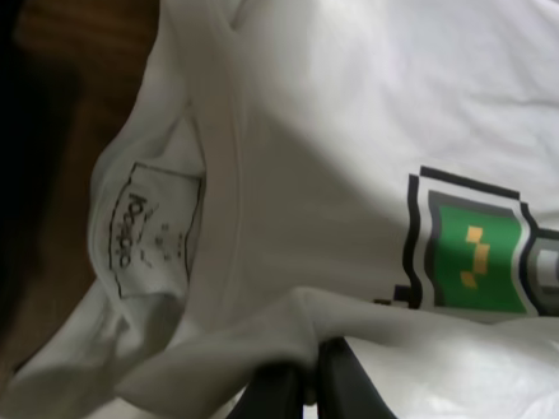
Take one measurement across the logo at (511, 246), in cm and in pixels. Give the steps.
Real size: about 6.9 cm
Edge pixels: (503, 311), (519, 193)
Apparent size = sqrt((519 - 503)^2 + (311 - 193)^2) = 119 px
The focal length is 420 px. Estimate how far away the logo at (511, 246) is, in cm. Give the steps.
Depth = focal length * real size / apparent size = 420 * 6.9 / 119 = 24.4 cm
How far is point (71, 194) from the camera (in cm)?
16.7
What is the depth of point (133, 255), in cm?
15.8
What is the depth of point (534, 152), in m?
0.25
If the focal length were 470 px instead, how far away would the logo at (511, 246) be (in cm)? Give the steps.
Depth = focal length * real size / apparent size = 470 * 6.9 / 119 = 27.3 cm
